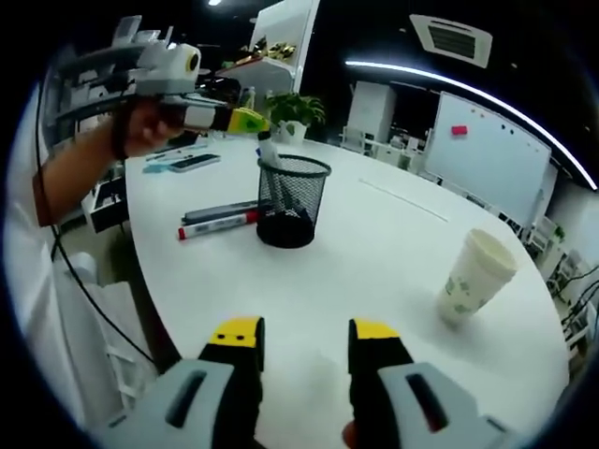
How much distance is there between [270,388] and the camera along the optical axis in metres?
0.10

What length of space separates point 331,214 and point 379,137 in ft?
19.09

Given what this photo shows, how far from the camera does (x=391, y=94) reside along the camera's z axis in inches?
175.86

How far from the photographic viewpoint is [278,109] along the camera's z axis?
3.048ft

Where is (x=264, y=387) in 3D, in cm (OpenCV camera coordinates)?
(-3.0, 11.2, 9.9)

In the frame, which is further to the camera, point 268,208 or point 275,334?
point 268,208

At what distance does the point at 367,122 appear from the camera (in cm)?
502.1

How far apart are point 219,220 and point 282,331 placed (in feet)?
0.55

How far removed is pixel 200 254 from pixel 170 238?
61 mm

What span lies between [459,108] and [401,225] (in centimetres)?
116.5

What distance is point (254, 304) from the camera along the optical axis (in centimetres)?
16.3

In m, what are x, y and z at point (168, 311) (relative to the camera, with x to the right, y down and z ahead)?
(-0.123, 0.077, 0.129)

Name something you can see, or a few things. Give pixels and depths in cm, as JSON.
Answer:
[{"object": "marker", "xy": [265, 147], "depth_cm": 18.8}, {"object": "pen holder", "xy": [291, 201], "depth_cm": 21.0}]

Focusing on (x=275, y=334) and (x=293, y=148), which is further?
(x=293, y=148)

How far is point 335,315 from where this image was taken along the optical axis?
16.7cm

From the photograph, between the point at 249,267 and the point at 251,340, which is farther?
the point at 249,267

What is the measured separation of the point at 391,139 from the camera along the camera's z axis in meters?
4.93

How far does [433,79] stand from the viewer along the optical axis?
309.2 centimetres
